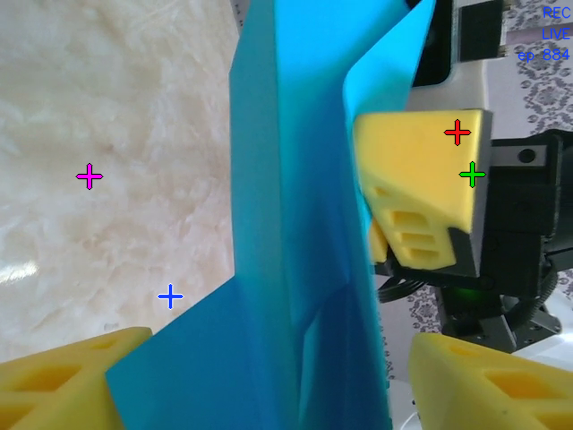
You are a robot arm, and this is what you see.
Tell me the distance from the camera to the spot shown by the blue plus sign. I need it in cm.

Approx. 34.3 centimetres.

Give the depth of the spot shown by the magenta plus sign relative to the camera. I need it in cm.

Approx. 28.6 centimetres.

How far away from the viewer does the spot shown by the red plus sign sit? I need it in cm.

Approx. 7.9 centimetres.

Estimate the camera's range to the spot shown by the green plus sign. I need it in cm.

Approx. 7.9 centimetres.

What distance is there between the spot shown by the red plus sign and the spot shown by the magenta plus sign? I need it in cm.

Approx. 28.5 centimetres.

